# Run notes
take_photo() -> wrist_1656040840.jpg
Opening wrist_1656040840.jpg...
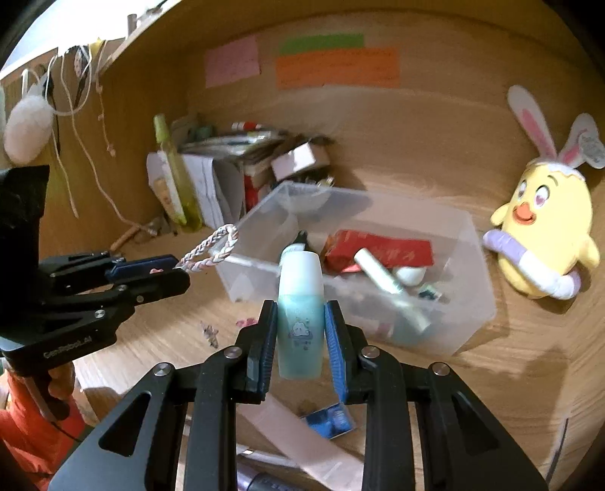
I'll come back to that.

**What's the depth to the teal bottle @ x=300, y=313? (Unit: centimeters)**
11.4 cm

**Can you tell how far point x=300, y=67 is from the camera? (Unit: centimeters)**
29.5 cm

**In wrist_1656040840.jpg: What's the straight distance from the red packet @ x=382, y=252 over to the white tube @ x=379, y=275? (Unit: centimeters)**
5.1 cm

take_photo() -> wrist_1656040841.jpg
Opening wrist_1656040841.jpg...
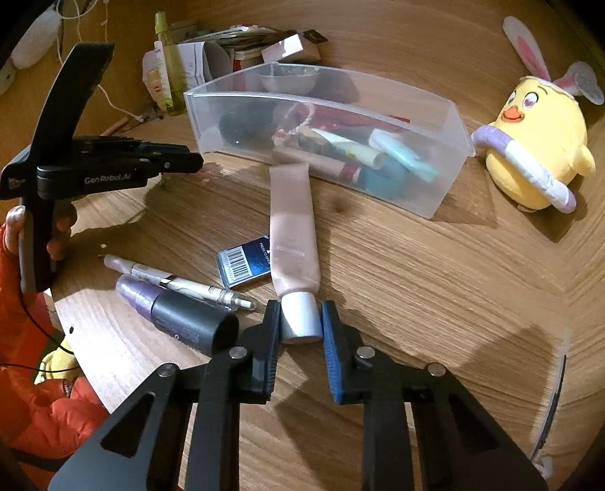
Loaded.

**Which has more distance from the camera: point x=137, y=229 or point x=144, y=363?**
point x=137, y=229

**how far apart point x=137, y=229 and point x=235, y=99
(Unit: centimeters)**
14.1 cm

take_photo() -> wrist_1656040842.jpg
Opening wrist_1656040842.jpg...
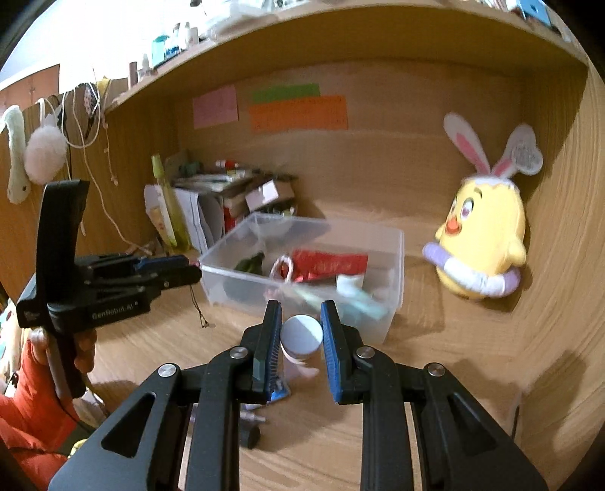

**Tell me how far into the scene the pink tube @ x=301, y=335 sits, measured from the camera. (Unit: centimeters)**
10.8 cm

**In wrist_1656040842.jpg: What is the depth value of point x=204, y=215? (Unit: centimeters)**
40.9 cm

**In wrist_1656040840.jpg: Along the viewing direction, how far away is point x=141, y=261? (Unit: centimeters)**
14.6 cm

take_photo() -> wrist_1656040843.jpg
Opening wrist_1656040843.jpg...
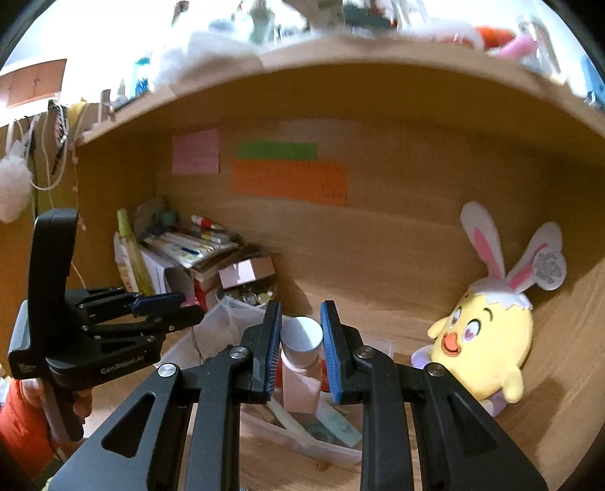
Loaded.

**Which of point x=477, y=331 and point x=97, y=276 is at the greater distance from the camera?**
point x=97, y=276

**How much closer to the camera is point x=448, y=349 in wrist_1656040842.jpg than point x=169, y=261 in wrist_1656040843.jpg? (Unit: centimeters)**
11.3 cm

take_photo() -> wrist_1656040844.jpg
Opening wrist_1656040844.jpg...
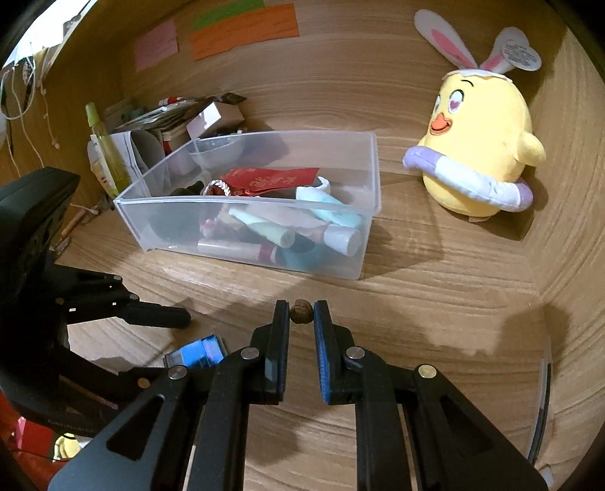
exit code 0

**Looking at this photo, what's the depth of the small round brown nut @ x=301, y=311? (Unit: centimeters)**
12.1 cm

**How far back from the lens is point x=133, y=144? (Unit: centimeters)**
26.7 cm

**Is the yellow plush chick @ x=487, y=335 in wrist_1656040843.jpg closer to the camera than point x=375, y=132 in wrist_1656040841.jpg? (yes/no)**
no

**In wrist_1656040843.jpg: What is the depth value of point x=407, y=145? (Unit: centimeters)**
26.1 cm

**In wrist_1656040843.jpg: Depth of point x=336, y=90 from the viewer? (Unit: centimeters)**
14.6 cm

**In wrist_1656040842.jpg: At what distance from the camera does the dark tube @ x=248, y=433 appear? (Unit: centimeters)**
15.9 cm

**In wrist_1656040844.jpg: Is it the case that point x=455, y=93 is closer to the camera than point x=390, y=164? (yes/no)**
yes

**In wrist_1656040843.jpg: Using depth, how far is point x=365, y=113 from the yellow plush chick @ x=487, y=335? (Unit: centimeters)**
29.5 cm

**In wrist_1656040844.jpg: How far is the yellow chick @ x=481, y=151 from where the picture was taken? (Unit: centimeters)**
14.8 cm

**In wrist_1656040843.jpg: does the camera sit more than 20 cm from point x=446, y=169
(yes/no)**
yes

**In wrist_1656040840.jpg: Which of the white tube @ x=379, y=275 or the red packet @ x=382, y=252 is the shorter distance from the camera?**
the white tube

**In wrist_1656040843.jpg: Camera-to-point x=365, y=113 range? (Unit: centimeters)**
24.2 cm

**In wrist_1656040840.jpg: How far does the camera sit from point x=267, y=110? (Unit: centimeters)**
37.3 cm

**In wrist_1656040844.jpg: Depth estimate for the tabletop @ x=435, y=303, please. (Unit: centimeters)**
16.0 cm

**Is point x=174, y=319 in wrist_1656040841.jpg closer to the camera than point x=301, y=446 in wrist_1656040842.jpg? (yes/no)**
yes

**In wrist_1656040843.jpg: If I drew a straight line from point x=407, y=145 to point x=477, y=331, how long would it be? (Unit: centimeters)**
24.4 cm

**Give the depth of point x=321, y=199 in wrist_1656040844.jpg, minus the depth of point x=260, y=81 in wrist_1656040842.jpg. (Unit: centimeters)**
-16.0 cm

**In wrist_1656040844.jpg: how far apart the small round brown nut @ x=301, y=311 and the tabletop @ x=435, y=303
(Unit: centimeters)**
11.5 cm

